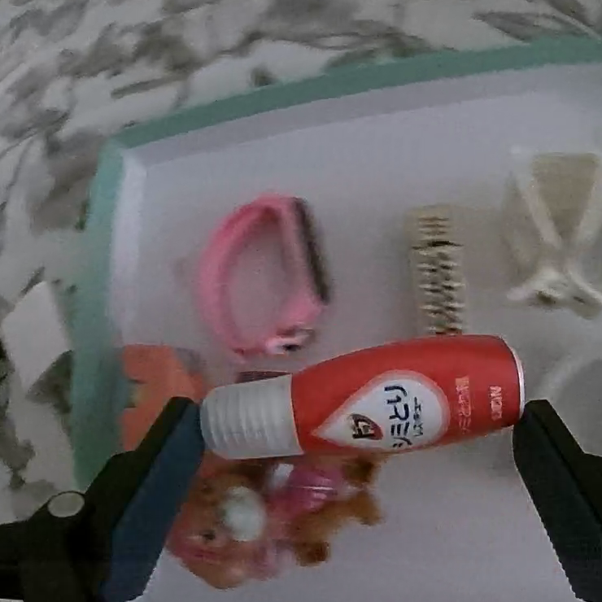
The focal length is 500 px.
### Looking at the picture, what's the actual width of the red glue tube at [392, 399]?
2.3 centimetres

### Estimate the camera's range to the red glue tube at [392, 399].
10.4 centimetres

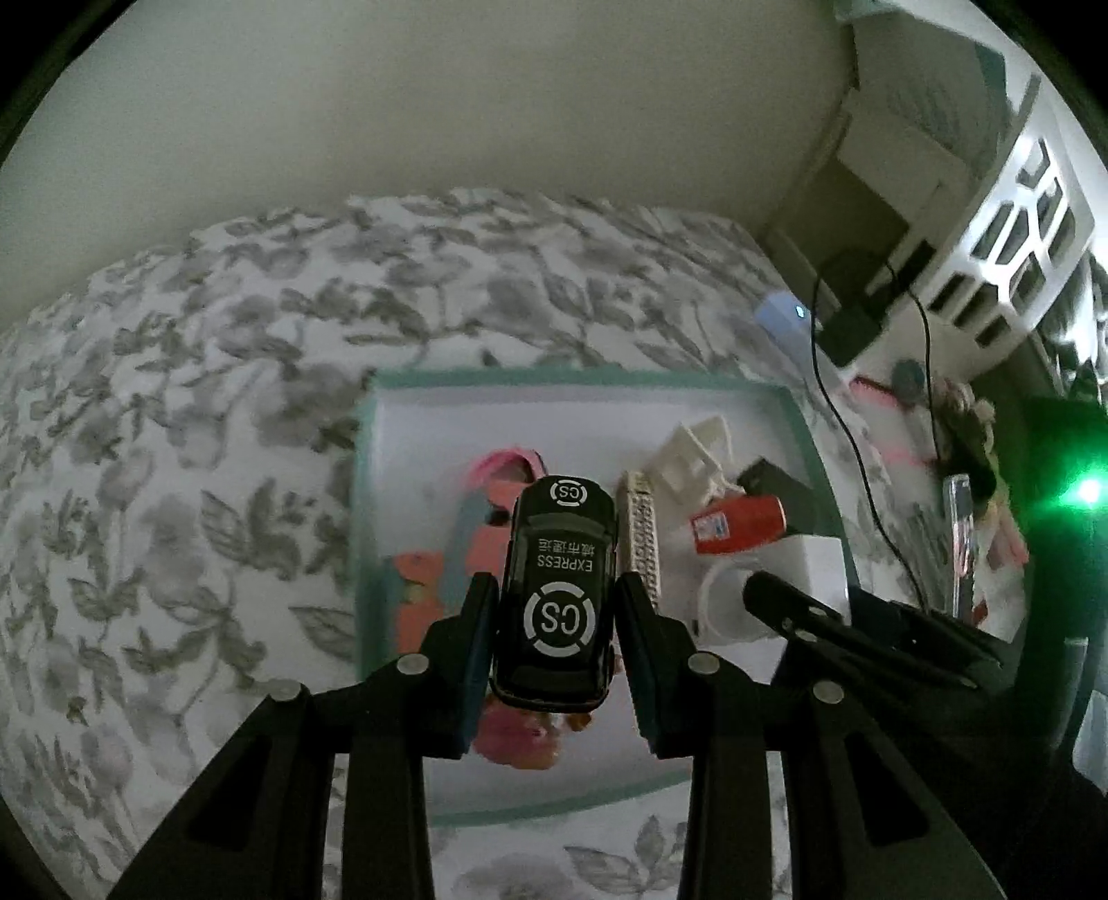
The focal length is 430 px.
### Looking at the picture, what's the actual width of the black toy car?
2.8 centimetres

### Estimate the camera's range to the black toy car.
9.7 centimetres

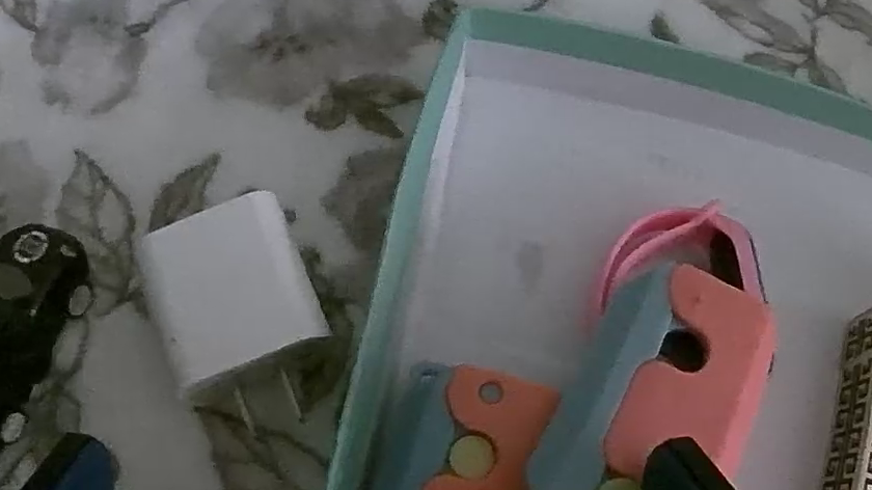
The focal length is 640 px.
### Looking at the picture, what's the actual width of the charger?
3.9 centimetres

### Estimate the camera's range to the charger.
15.2 centimetres

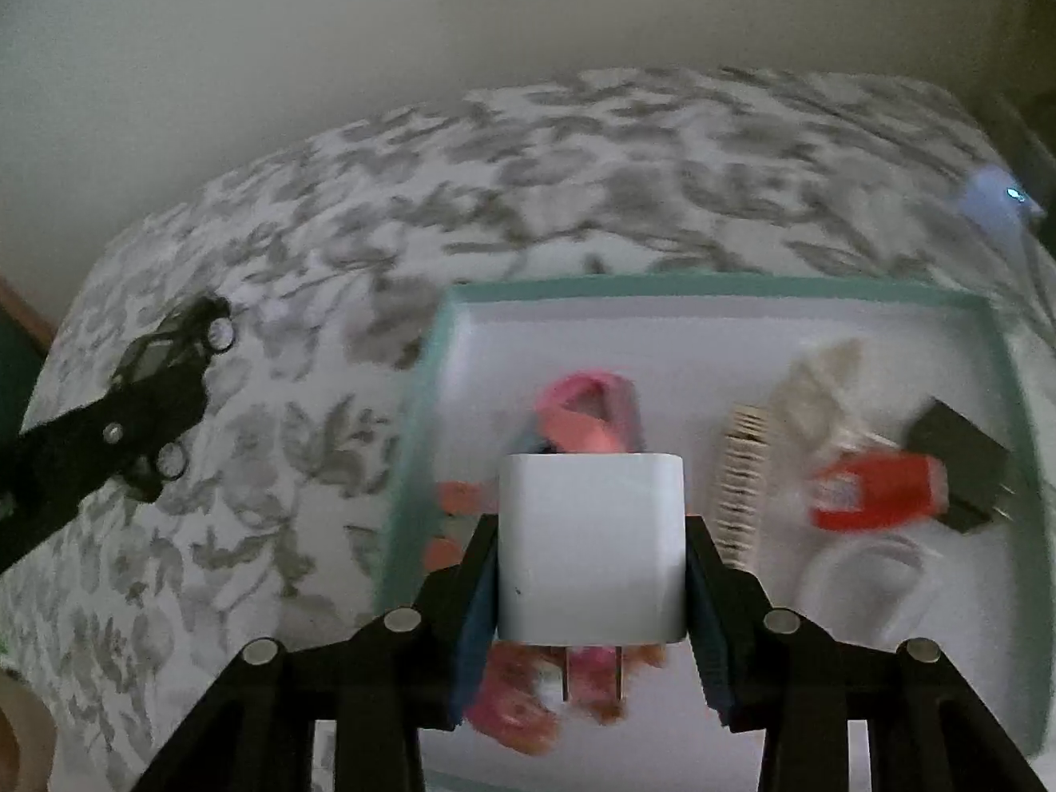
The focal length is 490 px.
### Looking at the picture, what's the actual width of the white plug adapter?
4.0 centimetres

### Estimate the camera's range to the white plug adapter.
9.8 centimetres

